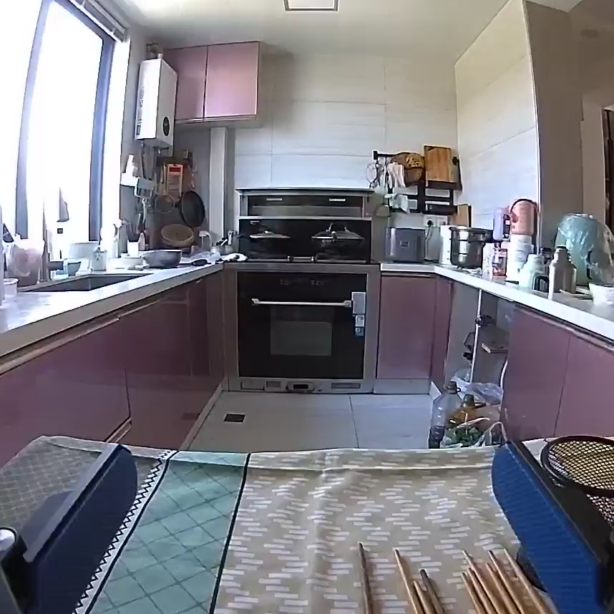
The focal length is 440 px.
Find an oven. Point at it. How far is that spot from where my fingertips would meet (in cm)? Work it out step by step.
Where the fingertips would meet: at (311, 435), depth ≈ 13.1 cm
Oven: at (303, 330), depth ≈ 257.6 cm
Forward = object depth - fingertip depth = 257.6 - 13.1 = 244.5 cm
Right of the fingertips ≈ -5.2 cm
Down from the fingertips ≈ 2.4 cm
Distance = √(forward² + right² + down²) = √(244.5² + (-5.2)² + 2.4²) = 244.6 cm
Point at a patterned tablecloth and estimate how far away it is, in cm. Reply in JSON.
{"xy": [281, 545], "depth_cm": 31.6}
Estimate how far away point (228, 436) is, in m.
2.053
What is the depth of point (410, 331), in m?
2.576
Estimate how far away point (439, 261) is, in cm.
272.2
